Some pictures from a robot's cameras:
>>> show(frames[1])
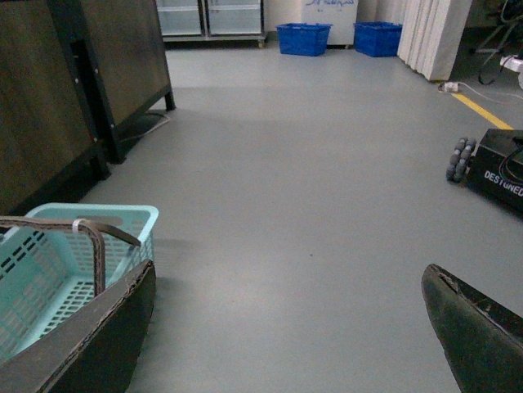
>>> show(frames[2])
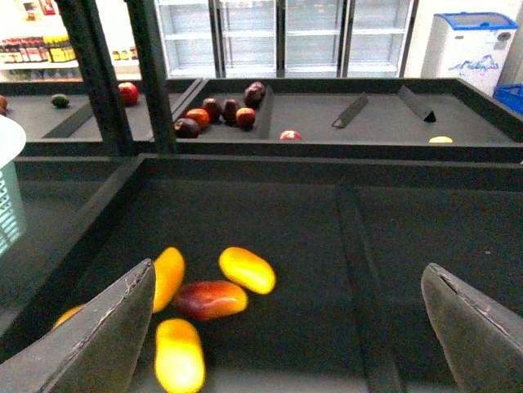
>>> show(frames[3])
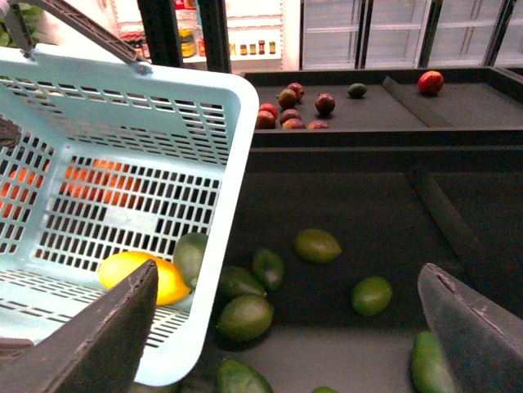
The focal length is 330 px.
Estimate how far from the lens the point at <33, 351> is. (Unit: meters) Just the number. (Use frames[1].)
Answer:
0.063
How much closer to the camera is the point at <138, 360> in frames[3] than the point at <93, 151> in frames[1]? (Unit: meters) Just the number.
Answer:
1.072
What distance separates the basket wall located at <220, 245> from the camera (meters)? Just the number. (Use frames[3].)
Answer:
0.277
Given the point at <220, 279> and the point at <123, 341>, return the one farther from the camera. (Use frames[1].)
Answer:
point at <220, 279>
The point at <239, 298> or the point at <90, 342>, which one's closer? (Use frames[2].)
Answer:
point at <90, 342>
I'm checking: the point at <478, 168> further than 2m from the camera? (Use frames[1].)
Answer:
No.
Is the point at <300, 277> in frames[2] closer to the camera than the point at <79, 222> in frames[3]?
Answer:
No.
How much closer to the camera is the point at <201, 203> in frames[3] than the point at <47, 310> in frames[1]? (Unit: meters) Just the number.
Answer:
0.176
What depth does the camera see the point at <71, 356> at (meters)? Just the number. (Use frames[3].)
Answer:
0.062
